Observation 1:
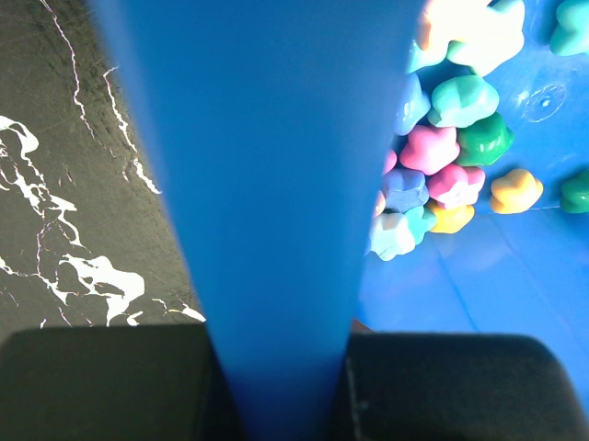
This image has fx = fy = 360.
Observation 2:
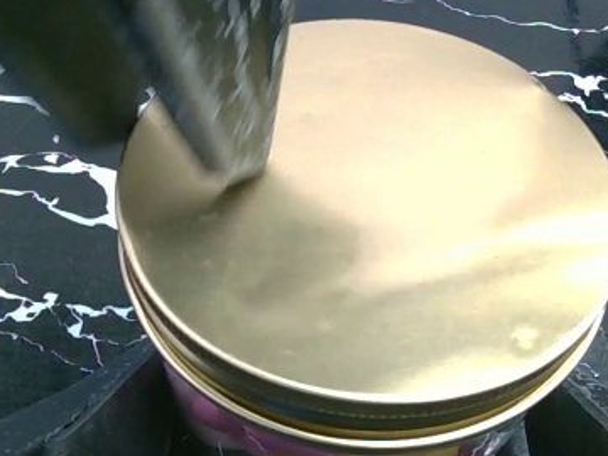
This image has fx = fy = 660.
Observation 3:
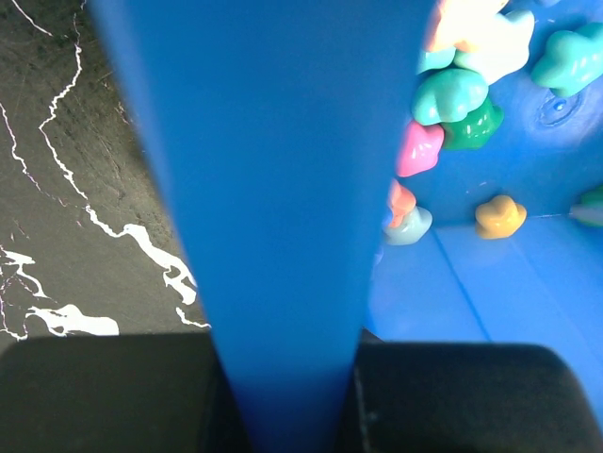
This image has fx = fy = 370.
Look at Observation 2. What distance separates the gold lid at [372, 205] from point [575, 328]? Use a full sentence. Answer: Between the gold lid at [372, 205] and point [575, 328], the distance is 35 mm.
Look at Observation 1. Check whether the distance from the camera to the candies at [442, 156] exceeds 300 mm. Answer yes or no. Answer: No.
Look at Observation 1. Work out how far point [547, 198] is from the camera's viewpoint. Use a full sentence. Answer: The distance between the lens and point [547, 198] is 202 mm.
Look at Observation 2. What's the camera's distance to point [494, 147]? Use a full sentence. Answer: In camera coordinates, point [494, 147] has a depth of 109 mm.
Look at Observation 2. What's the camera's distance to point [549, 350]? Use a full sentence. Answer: The distance from the camera to point [549, 350] is 88 mm.
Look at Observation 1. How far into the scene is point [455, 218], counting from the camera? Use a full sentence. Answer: The camera depth at point [455, 218] is 184 mm.
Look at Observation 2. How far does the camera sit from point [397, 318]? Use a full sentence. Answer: From where the picture was taken, point [397, 318] is about 91 mm away.
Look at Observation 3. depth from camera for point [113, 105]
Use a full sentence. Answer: In camera coordinates, point [113, 105] has a depth of 132 mm.
